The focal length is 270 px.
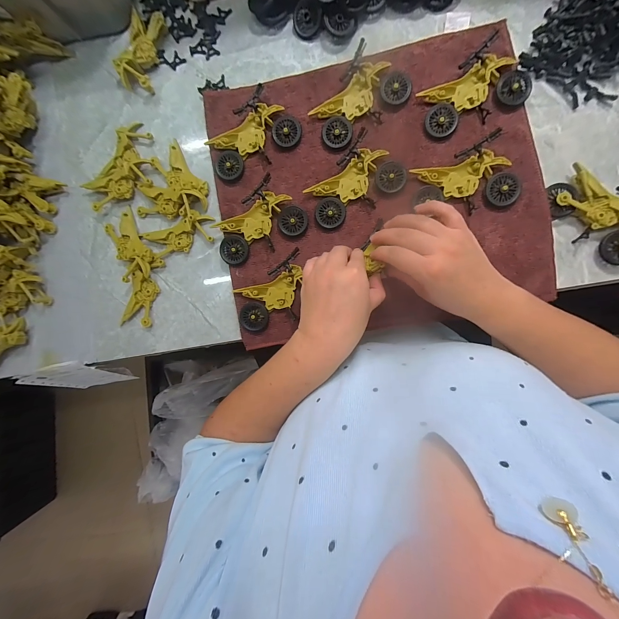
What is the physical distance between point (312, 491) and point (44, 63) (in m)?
0.648

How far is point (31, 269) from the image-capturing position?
0.391 metres

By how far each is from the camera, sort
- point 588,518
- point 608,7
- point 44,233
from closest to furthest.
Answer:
1. point 588,518
2. point 608,7
3. point 44,233

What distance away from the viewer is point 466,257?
9.70 inches

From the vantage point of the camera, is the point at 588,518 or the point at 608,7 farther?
the point at 608,7

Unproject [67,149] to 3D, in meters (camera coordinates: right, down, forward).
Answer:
(-0.348, -0.230, 0.386)

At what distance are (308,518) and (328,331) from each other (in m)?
0.138

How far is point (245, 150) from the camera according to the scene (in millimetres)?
345

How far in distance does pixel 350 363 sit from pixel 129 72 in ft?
1.554

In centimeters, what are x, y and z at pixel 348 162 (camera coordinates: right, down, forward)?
(4.9, -18.1, 32.9)

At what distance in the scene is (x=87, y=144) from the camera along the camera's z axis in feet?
1.248

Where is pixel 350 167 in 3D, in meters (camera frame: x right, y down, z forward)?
(0.051, -0.174, 0.329)

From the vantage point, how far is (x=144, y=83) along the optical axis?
0.354m

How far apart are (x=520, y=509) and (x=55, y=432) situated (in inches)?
75.98

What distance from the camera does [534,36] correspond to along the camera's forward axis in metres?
0.318

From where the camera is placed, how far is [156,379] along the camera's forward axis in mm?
893

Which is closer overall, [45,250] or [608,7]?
[608,7]

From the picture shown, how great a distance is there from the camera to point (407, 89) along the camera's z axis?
0.321 meters

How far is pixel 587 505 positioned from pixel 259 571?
19.4 centimetres

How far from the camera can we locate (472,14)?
32.5 centimetres

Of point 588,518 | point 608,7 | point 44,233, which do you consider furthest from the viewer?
point 44,233

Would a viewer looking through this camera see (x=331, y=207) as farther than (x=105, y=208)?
No

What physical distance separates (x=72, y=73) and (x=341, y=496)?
0.622 m
